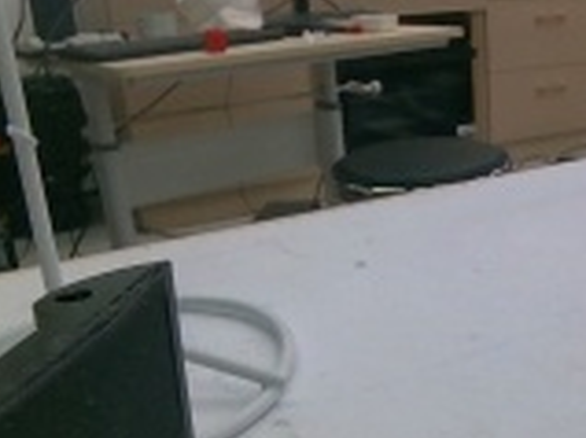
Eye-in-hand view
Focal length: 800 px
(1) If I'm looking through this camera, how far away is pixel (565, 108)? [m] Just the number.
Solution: 3.148
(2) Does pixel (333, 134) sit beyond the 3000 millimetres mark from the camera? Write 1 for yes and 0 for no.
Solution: 0
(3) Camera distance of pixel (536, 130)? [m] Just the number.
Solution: 3.135
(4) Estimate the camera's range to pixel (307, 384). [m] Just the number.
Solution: 0.286
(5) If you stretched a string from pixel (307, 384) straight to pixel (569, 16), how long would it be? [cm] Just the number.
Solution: 308.0
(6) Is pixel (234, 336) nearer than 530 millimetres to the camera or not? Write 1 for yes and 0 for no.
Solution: 1
